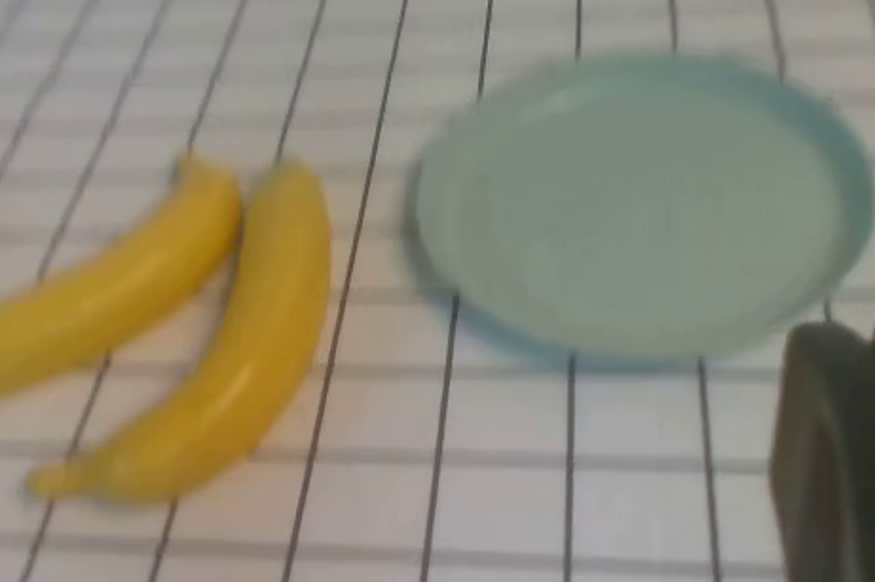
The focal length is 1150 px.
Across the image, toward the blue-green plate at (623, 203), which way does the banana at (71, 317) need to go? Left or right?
right
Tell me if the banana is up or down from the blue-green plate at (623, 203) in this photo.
down
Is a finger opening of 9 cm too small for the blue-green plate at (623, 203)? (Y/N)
Y
